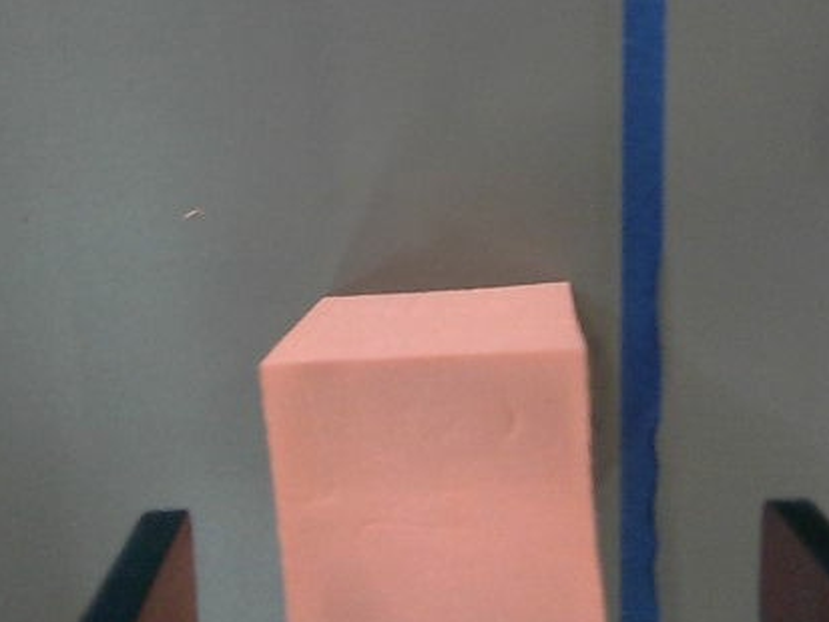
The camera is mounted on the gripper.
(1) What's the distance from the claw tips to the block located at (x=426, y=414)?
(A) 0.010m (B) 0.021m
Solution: (B) 0.021m
